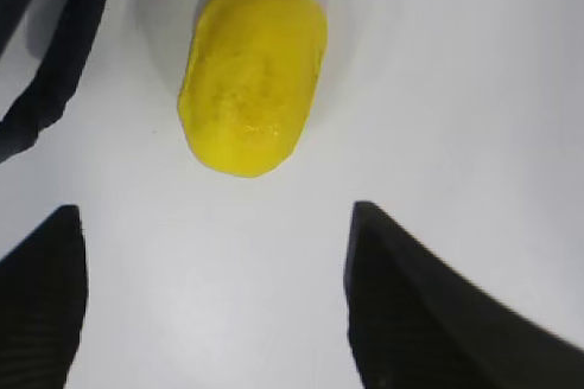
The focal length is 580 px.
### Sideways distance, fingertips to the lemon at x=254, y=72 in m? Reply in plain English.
0.016m to the right, more or less.

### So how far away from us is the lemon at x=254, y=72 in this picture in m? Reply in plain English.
The lemon at x=254, y=72 sits about 0.196m away.

